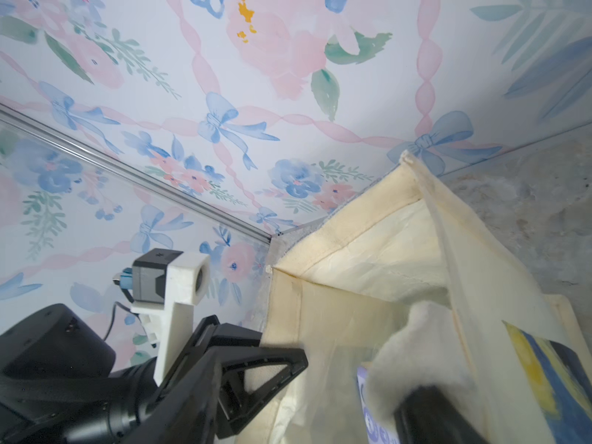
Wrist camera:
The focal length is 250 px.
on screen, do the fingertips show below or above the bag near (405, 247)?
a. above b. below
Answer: b
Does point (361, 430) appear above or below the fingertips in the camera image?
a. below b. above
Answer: a
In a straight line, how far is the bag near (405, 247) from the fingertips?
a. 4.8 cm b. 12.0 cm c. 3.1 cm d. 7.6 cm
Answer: b
